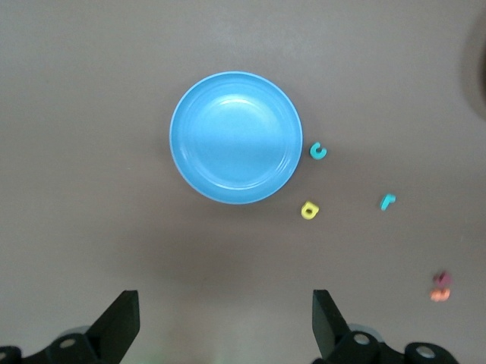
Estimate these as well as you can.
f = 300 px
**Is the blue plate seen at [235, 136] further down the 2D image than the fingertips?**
No.

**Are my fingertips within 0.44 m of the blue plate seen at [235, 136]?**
Yes.

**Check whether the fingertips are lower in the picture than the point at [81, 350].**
No.

